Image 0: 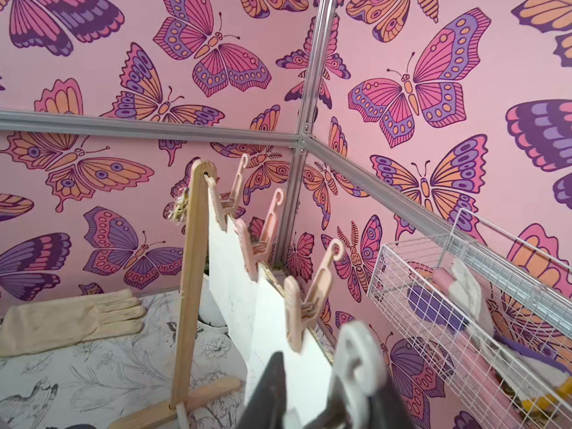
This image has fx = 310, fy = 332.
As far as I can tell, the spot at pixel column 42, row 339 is 692 mm from the camera.
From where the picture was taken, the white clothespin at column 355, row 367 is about 85 mm away.
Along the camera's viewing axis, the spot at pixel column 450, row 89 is 487 mm out.
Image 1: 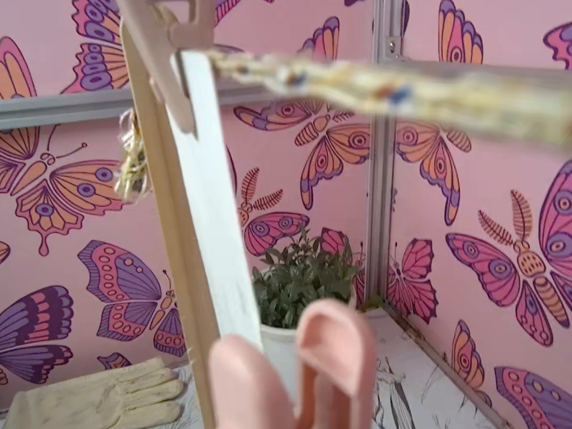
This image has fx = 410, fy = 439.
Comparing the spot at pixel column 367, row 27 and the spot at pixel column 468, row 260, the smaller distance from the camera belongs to the spot at pixel column 468, row 260.
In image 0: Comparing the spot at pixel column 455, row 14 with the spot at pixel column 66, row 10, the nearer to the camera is the spot at pixel column 455, row 14.
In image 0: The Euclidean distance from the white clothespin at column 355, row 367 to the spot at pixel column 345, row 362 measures 3 mm.
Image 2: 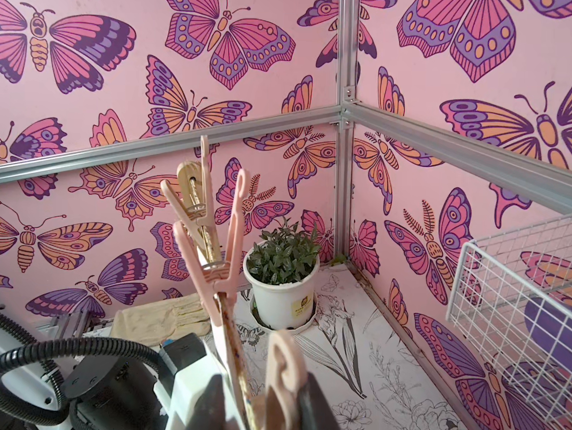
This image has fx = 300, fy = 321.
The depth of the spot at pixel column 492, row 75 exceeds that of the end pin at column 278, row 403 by 323 mm.
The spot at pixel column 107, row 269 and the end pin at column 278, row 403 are 793 mm apart.
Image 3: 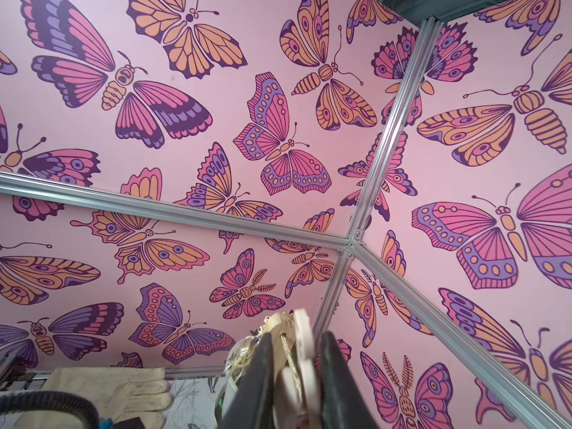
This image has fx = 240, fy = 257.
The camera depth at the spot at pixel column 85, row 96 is 450 mm.
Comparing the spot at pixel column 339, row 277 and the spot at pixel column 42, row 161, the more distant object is the spot at pixel column 339, row 277.
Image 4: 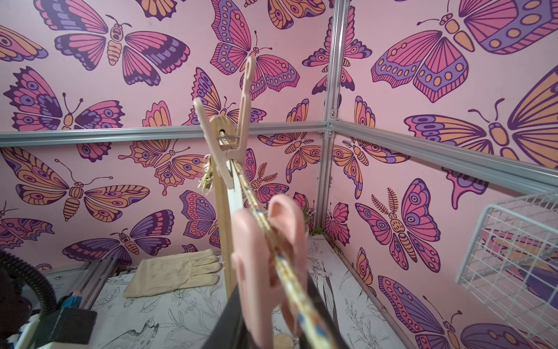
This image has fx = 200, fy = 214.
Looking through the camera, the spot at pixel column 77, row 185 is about 547 mm away.
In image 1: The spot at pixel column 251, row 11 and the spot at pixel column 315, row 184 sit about 261 mm from each other.
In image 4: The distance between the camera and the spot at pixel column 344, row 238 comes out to 680 mm.
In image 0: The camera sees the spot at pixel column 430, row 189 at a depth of 534 mm.
